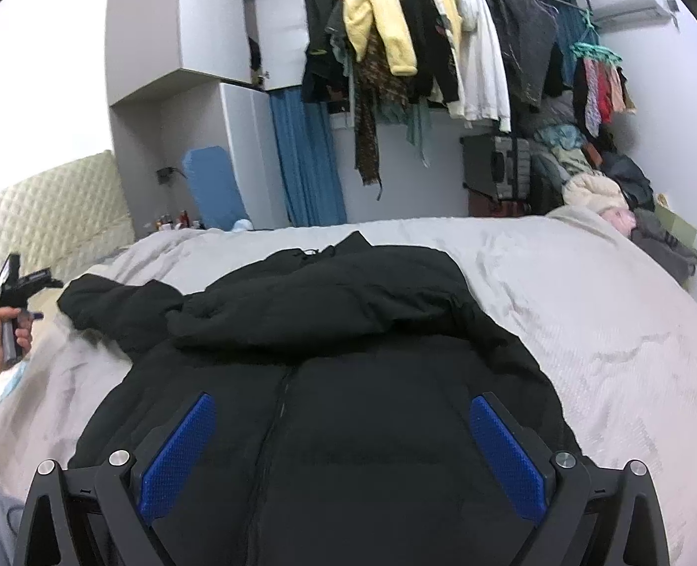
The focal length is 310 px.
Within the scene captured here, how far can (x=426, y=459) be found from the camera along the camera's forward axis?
20.7cm

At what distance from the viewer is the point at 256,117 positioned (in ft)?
5.446

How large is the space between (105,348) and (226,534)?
0.525 m

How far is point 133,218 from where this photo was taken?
119.3cm

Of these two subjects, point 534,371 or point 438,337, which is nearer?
point 534,371

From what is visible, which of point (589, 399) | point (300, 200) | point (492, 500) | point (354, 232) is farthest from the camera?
point (300, 200)

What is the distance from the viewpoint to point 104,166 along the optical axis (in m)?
0.958

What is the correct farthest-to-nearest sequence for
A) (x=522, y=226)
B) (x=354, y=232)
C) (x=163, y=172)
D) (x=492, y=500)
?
(x=163, y=172) → (x=522, y=226) → (x=354, y=232) → (x=492, y=500)

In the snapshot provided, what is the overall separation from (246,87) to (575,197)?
2.073m

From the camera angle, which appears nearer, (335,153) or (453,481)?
(453,481)

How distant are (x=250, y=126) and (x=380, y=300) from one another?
168.5 cm

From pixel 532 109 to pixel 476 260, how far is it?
136.0 centimetres

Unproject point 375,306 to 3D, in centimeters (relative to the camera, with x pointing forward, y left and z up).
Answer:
(36.1, -3.2, -2.7)

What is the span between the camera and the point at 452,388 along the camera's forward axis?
0.287 meters

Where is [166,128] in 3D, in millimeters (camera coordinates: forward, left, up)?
(1330, 1002, 895)

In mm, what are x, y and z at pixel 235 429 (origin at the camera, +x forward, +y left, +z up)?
(248, 106, -136)

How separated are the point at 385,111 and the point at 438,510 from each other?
190.6 centimetres

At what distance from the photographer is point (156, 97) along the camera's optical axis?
1.121 m

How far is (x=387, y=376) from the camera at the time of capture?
30.9 centimetres

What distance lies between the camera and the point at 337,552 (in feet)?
0.443

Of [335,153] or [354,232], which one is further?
[335,153]

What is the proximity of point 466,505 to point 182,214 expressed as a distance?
1.661 m

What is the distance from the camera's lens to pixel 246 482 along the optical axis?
191 mm
